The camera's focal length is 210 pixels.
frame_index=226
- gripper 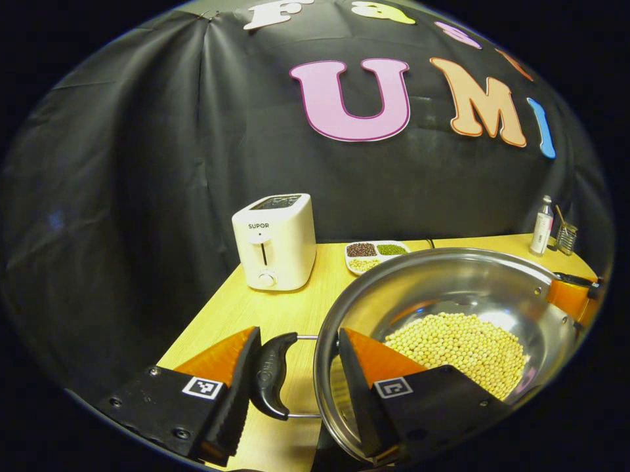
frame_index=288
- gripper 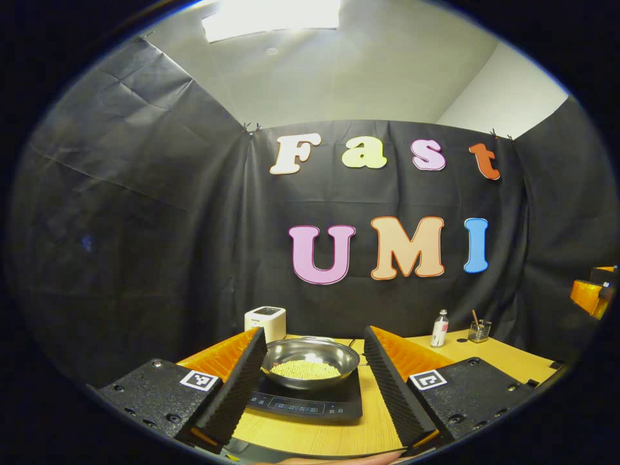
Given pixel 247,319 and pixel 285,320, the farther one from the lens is pixel 285,320.
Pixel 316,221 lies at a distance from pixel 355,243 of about 0.223 m.
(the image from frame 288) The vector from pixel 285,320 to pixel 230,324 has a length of 0.300 m.
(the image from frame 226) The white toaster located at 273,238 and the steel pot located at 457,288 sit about 0.273 m from each other.
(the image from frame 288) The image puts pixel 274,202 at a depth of 1.068 m.
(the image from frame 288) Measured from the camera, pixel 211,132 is 0.931 m away.
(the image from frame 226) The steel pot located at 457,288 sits 0.207 m from the camera.
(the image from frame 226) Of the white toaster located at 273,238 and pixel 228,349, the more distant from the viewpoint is the white toaster located at 273,238.
